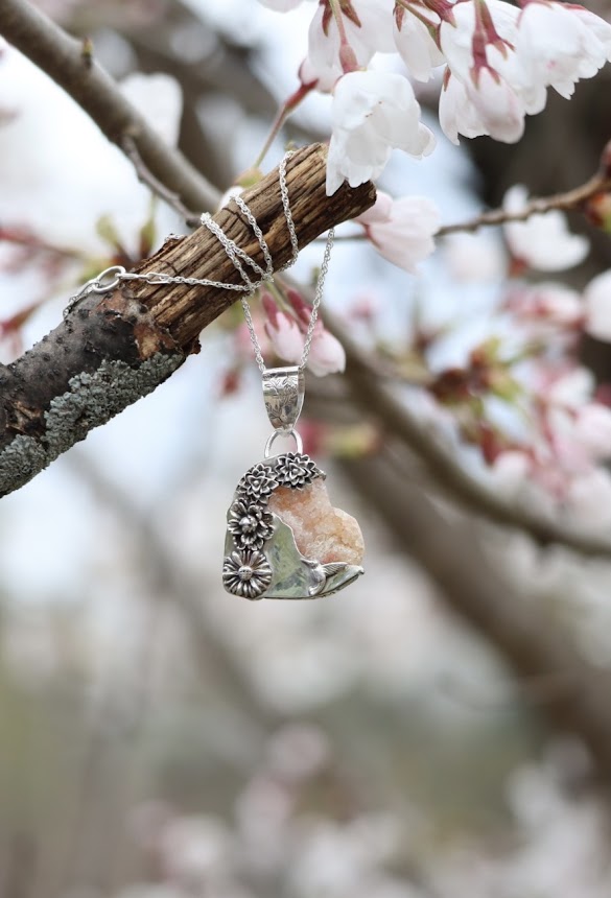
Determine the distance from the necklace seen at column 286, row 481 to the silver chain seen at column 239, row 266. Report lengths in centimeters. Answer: 5.5 cm or so.
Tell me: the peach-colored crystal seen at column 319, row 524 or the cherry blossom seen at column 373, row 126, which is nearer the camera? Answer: The cherry blossom is closer to the camera.
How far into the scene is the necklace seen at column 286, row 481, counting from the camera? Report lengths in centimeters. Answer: Around 30.0 cm.
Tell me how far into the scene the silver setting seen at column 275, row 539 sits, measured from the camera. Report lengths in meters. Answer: Looks like 0.297 m.
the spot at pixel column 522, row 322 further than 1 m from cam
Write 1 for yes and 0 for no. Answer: 0
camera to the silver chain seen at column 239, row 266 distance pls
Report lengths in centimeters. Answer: It's about 26.8 cm away.
